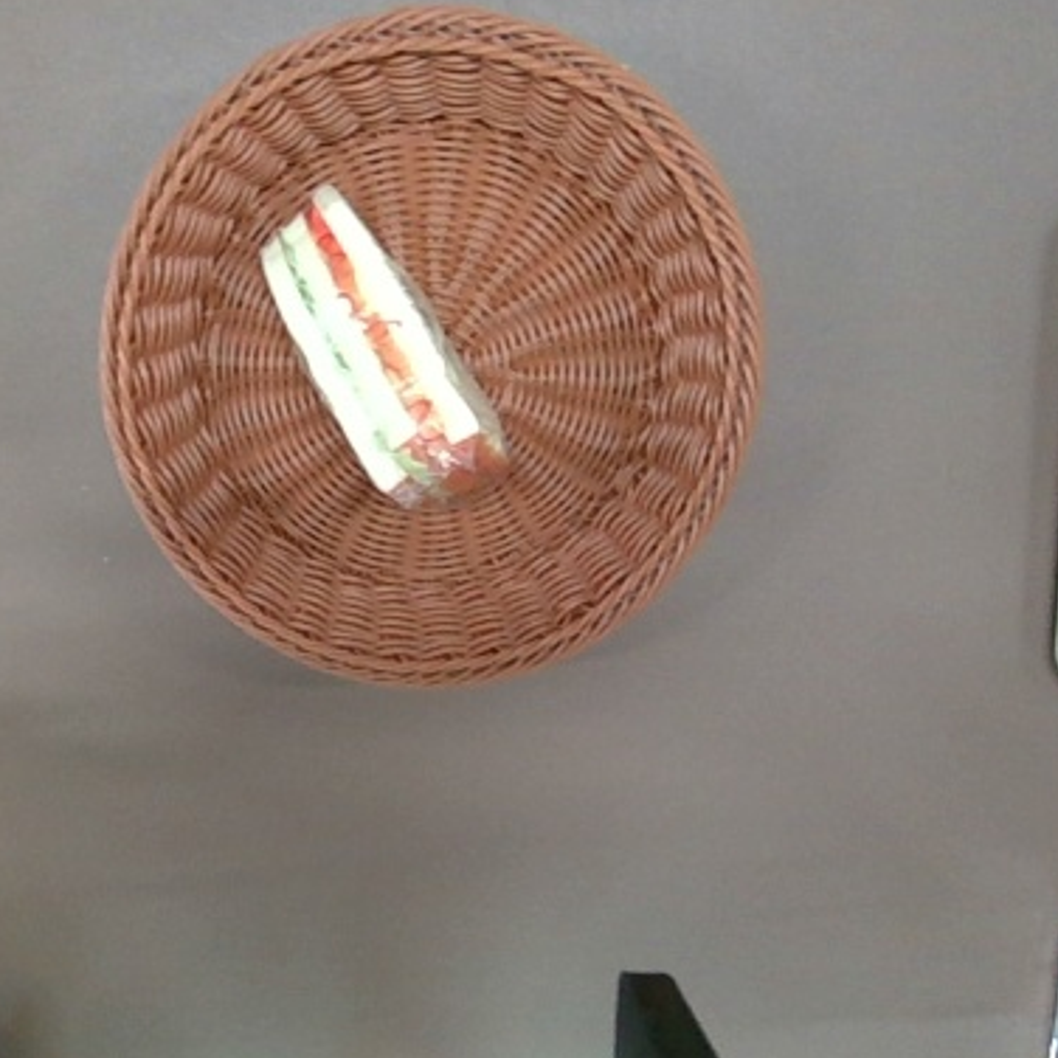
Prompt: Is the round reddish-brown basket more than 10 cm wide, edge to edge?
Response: Yes

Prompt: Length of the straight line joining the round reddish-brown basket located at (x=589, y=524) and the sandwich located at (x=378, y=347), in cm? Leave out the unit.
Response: 15.9

